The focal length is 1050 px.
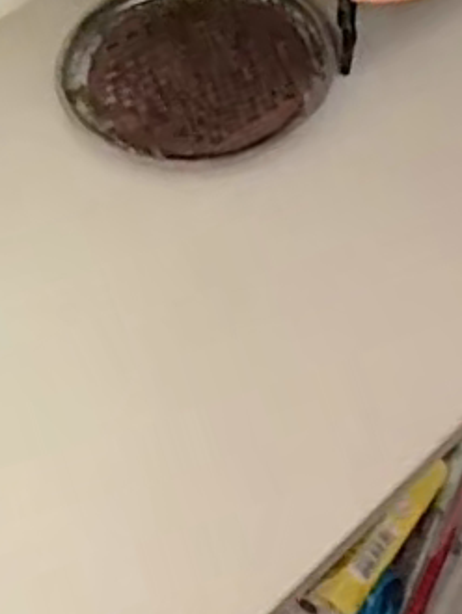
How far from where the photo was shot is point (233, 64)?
0.60 m

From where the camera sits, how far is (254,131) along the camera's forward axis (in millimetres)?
579

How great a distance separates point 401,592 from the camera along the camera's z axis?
52.0 cm

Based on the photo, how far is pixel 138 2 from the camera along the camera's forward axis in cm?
63.3

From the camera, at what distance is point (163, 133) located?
575mm

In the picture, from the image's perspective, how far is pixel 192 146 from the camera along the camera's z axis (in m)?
0.57

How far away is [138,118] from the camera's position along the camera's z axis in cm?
57.7

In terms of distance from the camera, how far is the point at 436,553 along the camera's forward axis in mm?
537

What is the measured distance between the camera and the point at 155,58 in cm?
60.5
